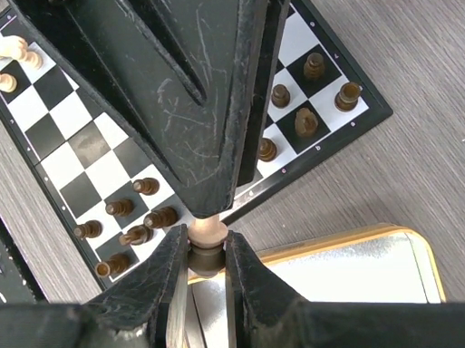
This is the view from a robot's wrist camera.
Which way must the camera pan, right or left, for the chessboard seen at (88, 161) to leave the frame without ever passing the middle? right
Suppose you trimmed away the right half of the picture. Would most of the dark pawn seen at (162, 217) remain? yes
Suppose the planner flips the frame vertically. Which side, left or right, holds the chessboard seen at (88, 161)? left
